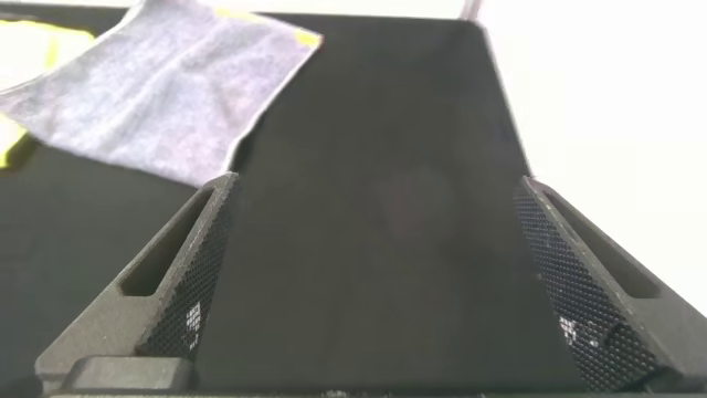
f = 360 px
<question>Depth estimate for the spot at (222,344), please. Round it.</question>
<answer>13 in.</answer>
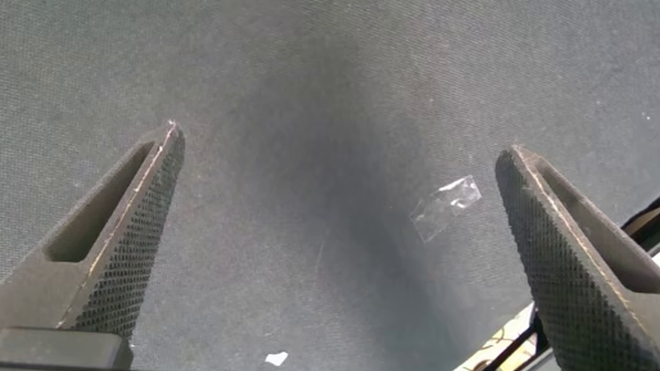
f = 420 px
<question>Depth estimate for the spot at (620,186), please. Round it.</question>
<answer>15 in.</answer>
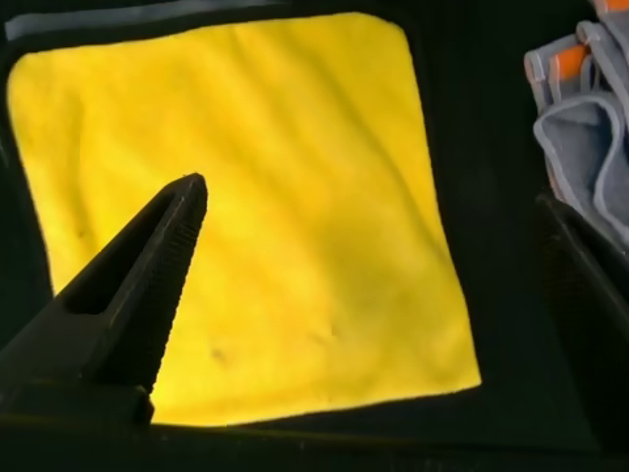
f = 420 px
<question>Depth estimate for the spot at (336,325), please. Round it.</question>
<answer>11 in.</answer>
